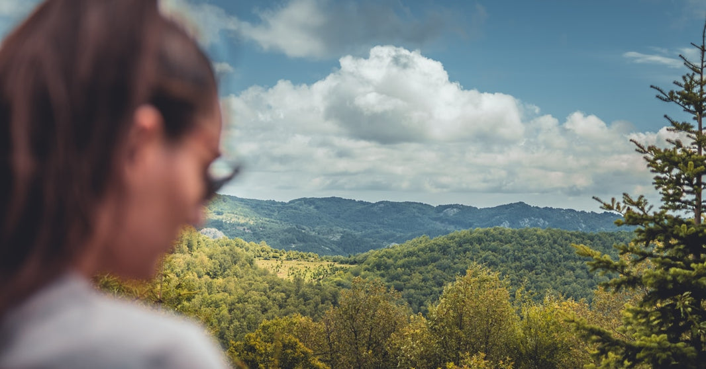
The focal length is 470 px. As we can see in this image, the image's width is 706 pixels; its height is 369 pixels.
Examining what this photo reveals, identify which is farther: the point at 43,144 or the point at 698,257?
the point at 698,257

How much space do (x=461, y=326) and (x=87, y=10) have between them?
32.1 meters

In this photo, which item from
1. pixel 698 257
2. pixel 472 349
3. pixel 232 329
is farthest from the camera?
pixel 232 329

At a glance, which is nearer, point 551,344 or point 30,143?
point 30,143

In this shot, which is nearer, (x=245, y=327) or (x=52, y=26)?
(x=52, y=26)

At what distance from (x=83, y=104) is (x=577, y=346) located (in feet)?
112

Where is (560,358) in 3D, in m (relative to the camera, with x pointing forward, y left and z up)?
(29.59, -12.97, -10.86)

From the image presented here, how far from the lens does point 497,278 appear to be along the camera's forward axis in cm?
3152

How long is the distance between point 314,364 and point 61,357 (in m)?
30.0

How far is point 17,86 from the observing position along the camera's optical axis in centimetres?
62

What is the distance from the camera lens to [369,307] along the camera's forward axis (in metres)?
38.3

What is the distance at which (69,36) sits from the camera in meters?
0.65

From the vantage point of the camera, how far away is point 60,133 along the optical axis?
2.00ft

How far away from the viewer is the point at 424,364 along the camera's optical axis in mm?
30266

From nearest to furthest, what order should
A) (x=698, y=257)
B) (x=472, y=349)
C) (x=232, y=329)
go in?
(x=698, y=257) → (x=472, y=349) → (x=232, y=329)

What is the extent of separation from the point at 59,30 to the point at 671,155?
44.9ft

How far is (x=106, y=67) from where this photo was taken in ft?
2.07

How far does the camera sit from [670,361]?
10.2 metres

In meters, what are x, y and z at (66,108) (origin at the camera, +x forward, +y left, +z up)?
(0.61, 0.37, 0.10)

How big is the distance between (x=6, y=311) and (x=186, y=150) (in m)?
0.30

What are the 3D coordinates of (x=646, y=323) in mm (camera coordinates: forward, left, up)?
(11344, -7019, -3339)

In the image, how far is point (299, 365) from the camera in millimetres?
27641

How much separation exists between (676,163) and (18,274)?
13957 millimetres
